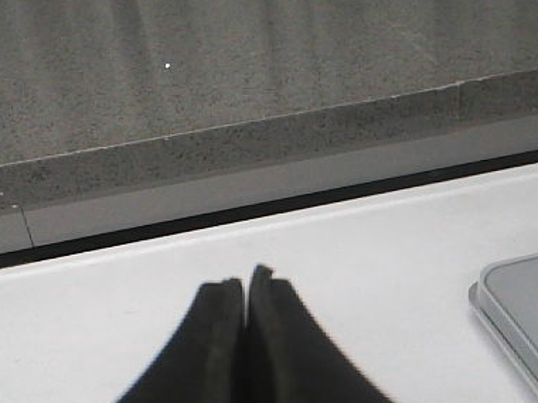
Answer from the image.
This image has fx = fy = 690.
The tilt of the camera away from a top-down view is 57°.
